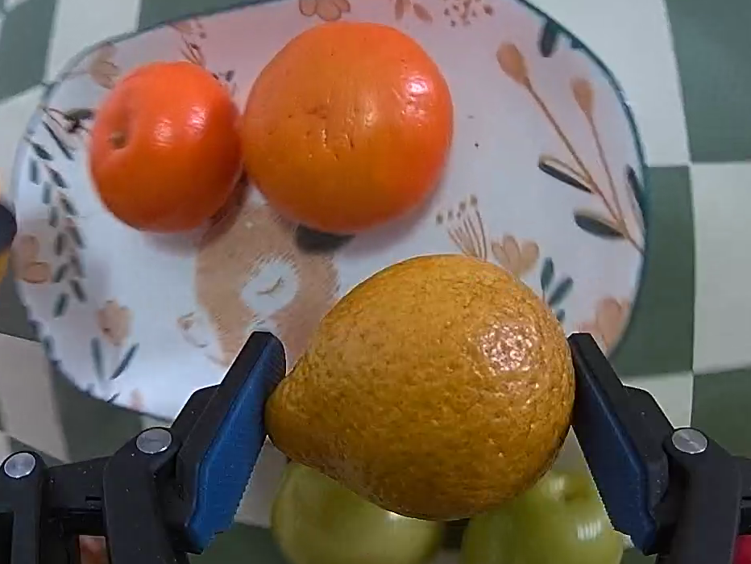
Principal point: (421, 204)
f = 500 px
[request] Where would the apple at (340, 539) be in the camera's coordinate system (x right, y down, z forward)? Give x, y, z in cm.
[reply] (-2.4, 10.2, 12.9)
